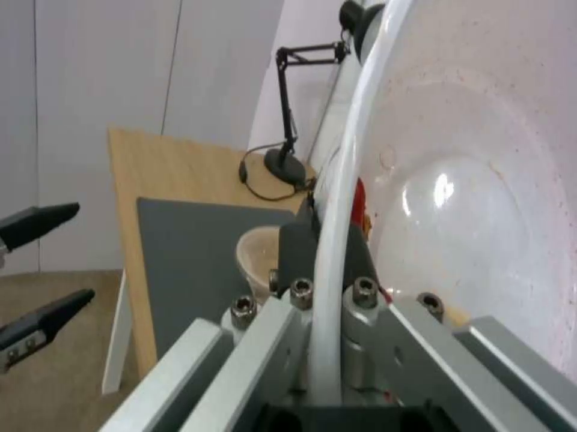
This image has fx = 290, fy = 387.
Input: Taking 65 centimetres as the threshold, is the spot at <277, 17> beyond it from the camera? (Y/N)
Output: Y
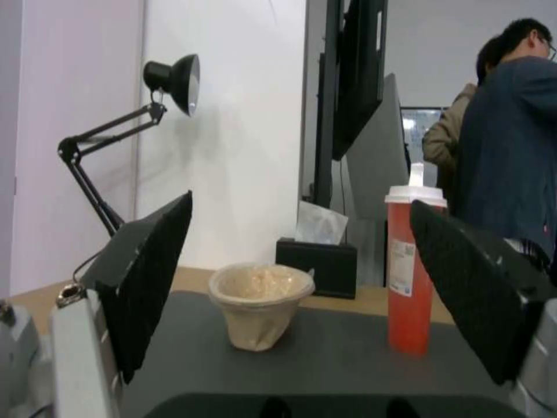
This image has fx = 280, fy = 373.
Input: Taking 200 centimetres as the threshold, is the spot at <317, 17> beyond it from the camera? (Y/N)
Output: Y
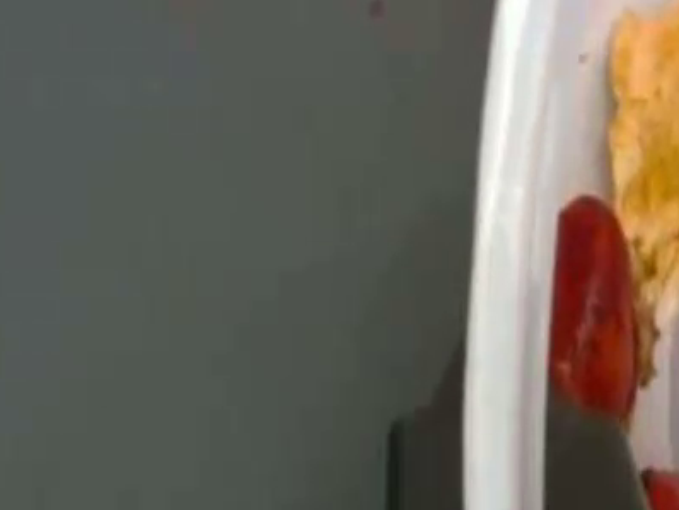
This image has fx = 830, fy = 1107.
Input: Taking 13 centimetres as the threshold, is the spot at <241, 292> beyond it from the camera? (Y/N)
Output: Y
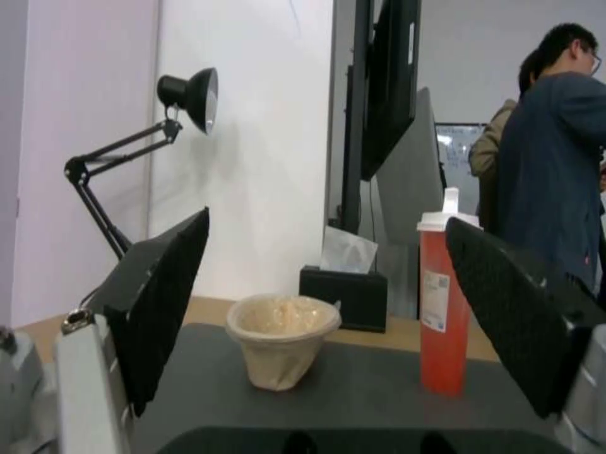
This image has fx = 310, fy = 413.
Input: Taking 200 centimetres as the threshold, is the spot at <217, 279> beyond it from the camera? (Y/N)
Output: N
